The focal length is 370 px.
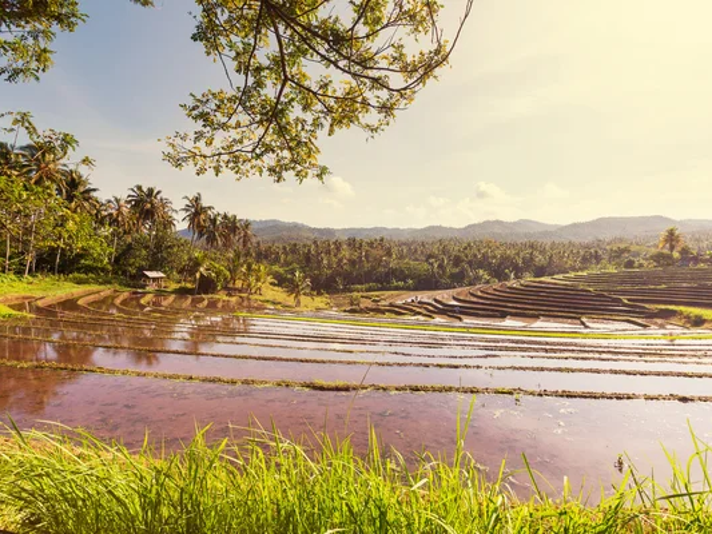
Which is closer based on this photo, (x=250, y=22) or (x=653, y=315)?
(x=250, y=22)

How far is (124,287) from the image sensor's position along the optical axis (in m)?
47.1

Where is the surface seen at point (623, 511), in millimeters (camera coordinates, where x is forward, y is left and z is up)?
(2008, -1515, -1389)

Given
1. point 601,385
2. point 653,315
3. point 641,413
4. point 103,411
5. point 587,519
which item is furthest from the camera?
point 653,315

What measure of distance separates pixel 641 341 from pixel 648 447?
25.6 m

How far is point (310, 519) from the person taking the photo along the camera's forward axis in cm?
210

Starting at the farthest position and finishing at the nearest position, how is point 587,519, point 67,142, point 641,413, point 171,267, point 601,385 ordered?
point 171,267 → point 601,385 → point 641,413 → point 67,142 → point 587,519

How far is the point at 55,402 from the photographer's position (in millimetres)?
12178

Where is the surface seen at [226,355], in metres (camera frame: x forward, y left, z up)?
(20.16, 6.99, -4.82)

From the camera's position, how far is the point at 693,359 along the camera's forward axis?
2412 centimetres

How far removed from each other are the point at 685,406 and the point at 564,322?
33.0 m

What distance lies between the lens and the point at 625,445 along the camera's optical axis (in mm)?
11376

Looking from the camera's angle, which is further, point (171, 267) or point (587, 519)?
point (171, 267)

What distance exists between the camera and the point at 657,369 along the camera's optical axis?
2153cm

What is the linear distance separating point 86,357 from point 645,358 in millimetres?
33321

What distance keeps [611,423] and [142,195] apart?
62642mm

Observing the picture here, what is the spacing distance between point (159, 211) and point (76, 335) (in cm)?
4063

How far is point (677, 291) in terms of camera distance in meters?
54.2

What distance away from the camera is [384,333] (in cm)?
3339

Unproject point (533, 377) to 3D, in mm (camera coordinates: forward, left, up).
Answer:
(19258, -9563, -5926)

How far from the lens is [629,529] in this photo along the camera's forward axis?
3.56m

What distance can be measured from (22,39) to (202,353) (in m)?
16.4

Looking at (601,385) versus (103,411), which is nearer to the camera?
(103,411)
